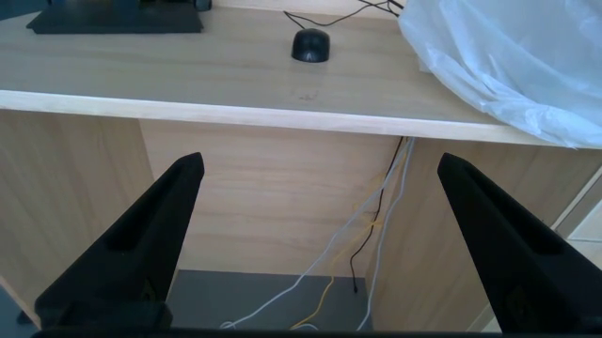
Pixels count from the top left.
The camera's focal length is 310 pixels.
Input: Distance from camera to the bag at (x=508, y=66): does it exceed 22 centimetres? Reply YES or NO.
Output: YES
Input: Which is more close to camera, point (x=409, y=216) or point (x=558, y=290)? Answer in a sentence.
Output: Out of point (x=409, y=216) and point (x=558, y=290), closest to the camera is point (x=558, y=290).
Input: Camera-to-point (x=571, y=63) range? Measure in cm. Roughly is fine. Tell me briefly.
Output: Point (x=571, y=63) has a depth from the camera of 24 centimetres.
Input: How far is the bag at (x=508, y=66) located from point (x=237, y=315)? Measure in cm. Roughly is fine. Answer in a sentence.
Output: As the crow flies, the bag at (x=508, y=66) to point (x=237, y=315) is 107 centimetres.
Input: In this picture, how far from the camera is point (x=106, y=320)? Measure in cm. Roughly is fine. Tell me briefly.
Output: The camera depth at point (x=106, y=320) is 6 centimetres.
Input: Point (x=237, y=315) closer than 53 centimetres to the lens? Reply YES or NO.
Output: NO
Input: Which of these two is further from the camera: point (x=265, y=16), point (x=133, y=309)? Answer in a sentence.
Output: Of the two, point (x=265, y=16) and point (x=133, y=309), the farther is point (x=265, y=16).
